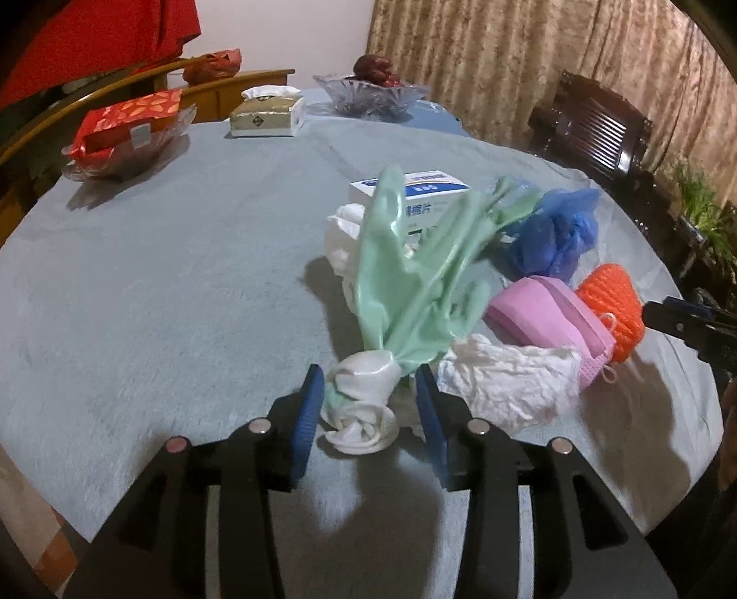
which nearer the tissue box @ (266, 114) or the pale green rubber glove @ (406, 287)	pale green rubber glove
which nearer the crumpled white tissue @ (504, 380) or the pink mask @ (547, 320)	crumpled white tissue
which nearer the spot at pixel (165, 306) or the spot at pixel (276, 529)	spot at pixel (276, 529)
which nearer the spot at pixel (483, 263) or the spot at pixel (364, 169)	spot at pixel (483, 263)
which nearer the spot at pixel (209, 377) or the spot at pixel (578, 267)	spot at pixel (209, 377)
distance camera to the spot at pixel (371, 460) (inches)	5
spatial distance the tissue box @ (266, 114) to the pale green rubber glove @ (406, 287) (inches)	17
